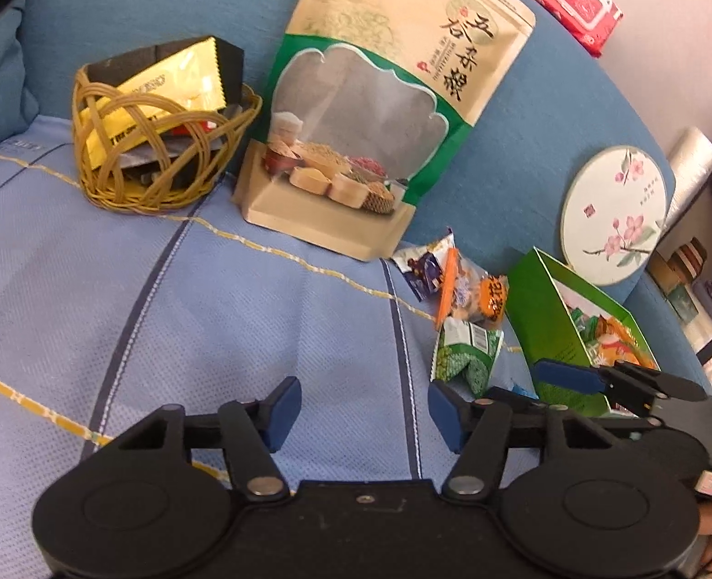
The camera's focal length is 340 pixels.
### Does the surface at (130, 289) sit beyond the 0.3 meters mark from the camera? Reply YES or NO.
NO

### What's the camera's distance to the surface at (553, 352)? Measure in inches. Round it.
11 inches.

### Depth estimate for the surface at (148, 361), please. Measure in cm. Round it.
13 centimeters.

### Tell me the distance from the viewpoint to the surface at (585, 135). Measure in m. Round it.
About 0.30 meters.

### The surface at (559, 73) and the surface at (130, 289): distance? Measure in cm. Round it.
Roughly 43 centimeters in a straight line.

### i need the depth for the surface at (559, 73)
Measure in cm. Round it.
Depth: 27 centimeters.

